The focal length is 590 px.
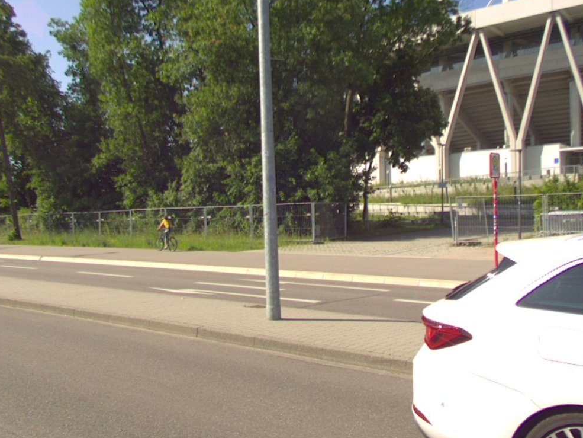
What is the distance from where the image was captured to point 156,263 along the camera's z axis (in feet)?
74.3

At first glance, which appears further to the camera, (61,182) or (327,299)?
(61,182)

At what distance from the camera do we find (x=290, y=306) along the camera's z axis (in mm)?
10905

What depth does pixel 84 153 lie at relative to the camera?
43.5 m

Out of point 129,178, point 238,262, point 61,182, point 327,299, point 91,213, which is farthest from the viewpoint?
point 61,182

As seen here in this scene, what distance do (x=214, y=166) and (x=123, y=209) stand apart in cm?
810

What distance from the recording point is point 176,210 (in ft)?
118

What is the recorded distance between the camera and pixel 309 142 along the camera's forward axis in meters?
34.7

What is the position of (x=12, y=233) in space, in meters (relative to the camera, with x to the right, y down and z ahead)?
(-23.93, 1.24, 49.79)

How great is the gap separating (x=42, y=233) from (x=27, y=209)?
1151 cm

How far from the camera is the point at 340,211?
3567 centimetres

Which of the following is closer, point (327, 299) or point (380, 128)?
point (327, 299)

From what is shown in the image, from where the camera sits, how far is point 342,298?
483 inches

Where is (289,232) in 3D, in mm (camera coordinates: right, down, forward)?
(-127, 694, 31039)

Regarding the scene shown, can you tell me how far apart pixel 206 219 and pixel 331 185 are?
23.4ft

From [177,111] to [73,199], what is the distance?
527 inches

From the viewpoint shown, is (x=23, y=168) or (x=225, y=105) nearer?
(x=225, y=105)

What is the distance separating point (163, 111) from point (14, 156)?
21.9 metres

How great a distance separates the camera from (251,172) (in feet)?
107

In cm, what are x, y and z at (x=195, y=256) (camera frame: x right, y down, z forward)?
(-420, 160, 2566)

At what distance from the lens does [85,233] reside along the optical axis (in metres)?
37.3

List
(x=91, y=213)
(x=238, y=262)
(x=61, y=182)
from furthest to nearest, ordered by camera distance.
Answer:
(x=61, y=182), (x=91, y=213), (x=238, y=262)

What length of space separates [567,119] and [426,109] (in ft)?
134
